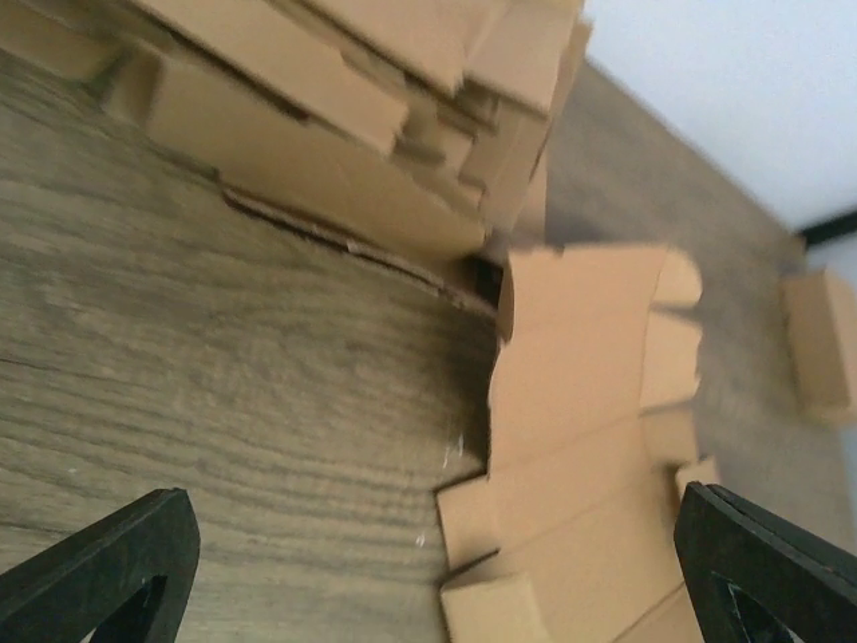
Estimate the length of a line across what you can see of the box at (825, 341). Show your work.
Actual span ≈ 19.4 cm
Edges: (816, 272), (837, 424)
Span in pixels = sqrt((837 - 816)^2 + (424 - 272)^2) = 153 px
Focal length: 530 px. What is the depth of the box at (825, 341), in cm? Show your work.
Distance = focal length * actual span / span in pixels = 530 * 19.4 / 153 = 67.2 cm
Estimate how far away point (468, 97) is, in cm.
27.2
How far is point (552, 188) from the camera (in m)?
0.465
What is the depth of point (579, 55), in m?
0.465
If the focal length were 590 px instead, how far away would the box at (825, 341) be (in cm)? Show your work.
Distance = focal length * actual span / span in pixels = 590 * 19.4 / 153 = 74.8 cm
